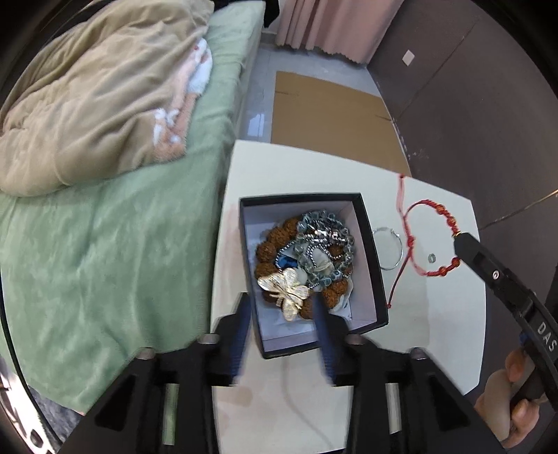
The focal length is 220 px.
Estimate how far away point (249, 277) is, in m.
0.150
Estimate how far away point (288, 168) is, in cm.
23.5
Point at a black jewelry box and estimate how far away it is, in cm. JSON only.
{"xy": [370, 300], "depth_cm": 17.0}
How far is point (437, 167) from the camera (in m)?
0.701
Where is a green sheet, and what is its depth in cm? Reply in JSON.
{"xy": [107, 267], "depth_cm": 17.1}
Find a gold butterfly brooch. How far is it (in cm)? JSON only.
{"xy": [283, 286], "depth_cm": 16.9}
